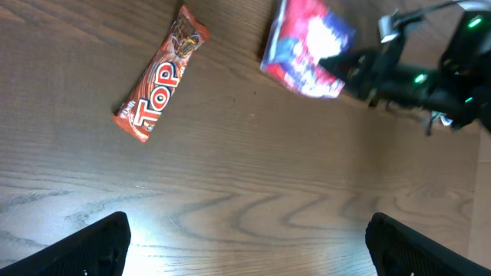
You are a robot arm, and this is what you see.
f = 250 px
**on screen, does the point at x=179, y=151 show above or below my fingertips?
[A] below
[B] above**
[B]

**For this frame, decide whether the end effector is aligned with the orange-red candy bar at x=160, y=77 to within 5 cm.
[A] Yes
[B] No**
[B]

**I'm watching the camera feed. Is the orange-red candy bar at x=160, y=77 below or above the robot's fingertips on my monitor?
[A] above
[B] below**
[A]

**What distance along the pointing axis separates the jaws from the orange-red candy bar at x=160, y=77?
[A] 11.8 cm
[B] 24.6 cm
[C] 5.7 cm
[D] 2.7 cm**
[B]

